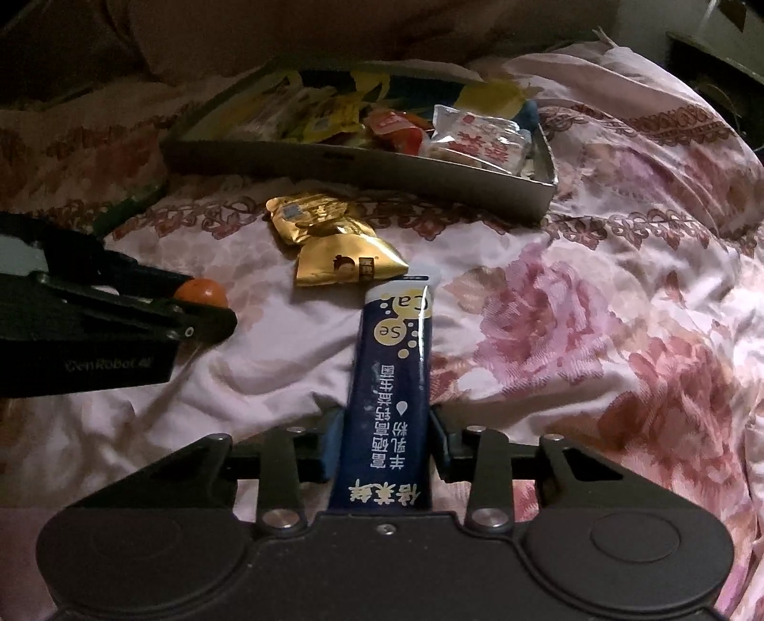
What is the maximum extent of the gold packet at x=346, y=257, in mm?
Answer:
60 millimeters
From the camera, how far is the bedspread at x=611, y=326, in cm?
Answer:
19.2 centimeters
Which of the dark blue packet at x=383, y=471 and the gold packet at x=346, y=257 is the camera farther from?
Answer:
the gold packet
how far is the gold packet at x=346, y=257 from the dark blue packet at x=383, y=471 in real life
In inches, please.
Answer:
5.0 inches
